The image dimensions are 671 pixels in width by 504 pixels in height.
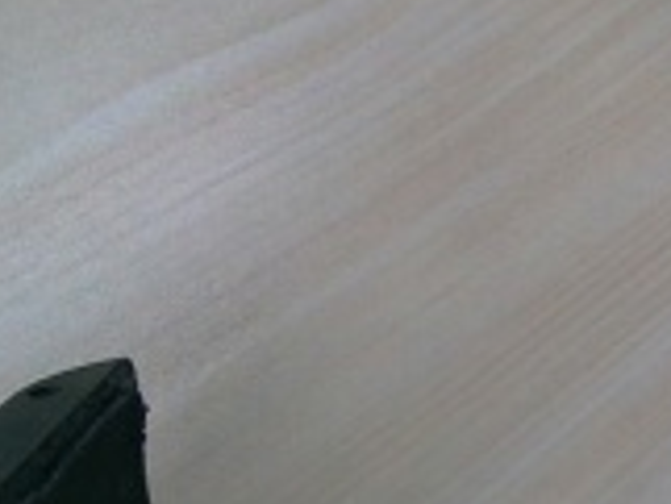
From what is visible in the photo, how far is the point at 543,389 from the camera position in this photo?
0.16m

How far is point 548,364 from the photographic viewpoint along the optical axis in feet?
0.54

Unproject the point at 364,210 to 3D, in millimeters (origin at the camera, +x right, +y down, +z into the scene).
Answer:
(5, -7, 160)

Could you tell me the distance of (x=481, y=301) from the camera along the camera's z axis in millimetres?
163

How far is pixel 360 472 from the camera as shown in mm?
147

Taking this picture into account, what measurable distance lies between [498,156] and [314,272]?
0.04m

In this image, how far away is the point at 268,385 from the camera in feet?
0.48

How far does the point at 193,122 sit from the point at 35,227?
31 mm

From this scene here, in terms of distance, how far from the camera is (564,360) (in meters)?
0.17

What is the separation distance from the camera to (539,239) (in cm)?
17.1

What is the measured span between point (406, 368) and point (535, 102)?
61 millimetres

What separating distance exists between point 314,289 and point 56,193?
0.141 feet

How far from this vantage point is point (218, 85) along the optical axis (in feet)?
0.51

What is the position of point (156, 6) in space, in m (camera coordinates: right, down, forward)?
(-0.029, -0.040, 0.157)

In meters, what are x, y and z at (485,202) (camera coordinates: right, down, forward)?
(0.028, -0.009, 0.169)

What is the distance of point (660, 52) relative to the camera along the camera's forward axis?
0.19 m

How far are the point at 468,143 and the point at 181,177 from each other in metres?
0.05

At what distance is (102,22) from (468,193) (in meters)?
0.07
